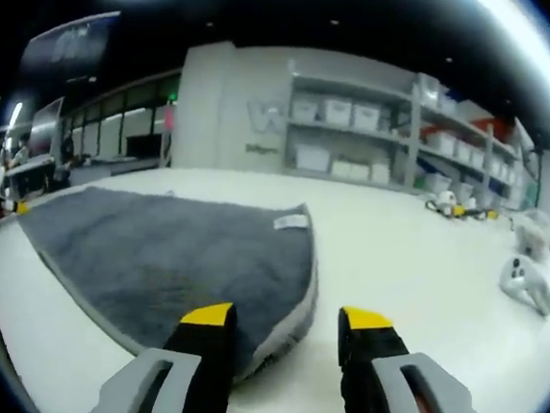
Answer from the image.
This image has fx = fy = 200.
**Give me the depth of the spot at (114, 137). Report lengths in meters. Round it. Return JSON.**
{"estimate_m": 3.81}

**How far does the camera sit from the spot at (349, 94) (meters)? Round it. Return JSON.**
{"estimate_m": 2.39}

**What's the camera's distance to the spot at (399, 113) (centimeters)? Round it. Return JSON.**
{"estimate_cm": 259}

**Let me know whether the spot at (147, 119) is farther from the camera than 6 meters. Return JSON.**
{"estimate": false}

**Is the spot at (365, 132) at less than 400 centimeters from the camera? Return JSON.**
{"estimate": true}

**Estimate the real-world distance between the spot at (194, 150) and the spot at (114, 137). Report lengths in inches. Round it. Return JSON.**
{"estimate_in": 122}

